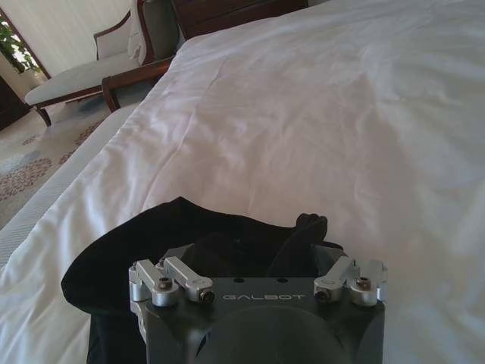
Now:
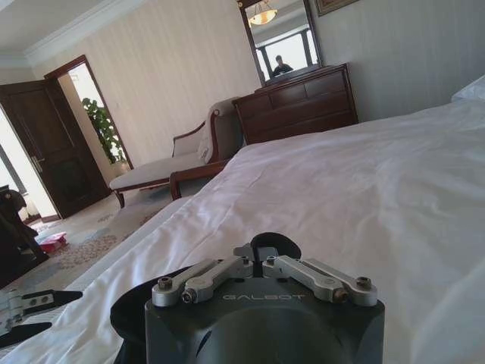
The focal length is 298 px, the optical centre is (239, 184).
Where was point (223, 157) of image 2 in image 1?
[160, 55]
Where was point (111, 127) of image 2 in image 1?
[4, 23]
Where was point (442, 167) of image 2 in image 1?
[440, 47]
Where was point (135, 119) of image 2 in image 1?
[35, 10]
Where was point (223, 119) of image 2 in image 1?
[153, 7]
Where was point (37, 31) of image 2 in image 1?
out of view
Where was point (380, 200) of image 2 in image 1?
[374, 92]
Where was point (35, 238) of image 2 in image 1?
out of view
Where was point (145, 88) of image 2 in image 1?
out of view
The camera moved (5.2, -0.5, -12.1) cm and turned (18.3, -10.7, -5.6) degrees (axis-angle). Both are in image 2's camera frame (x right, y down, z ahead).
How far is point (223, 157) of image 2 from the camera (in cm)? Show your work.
Same point in image 1: (160, 55)
Lens distortion: small
Without the rotation = (160, 55) rotated by (-18.3, 10.7, 5.6) degrees = (229, 156)
Disparity in x = 229 - 223 = 6 px, too small to triangulate
Depth by eye ≈ 319.9 cm
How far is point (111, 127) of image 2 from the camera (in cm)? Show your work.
Same point in image 1: (4, 23)
Lens distortion: small
Without the rotation = (4, 23) rotated by (-18.3, 10.7, 5.6) degrees = (111, 126)
Disparity in y = 126 - 127 = -1 px, too small to triangulate
Depth by eye ≈ 500.2 cm
